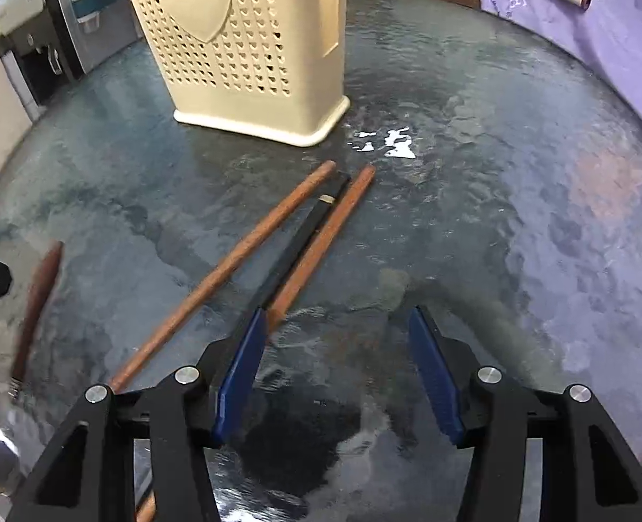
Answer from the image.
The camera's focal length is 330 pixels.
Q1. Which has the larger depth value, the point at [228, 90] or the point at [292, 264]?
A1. the point at [228, 90]

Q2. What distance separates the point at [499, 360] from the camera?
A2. around 0.123 m

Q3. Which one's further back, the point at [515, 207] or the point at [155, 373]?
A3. the point at [515, 207]

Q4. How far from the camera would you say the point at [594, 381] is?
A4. around 0.108 m

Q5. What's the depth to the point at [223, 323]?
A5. around 0.144 m

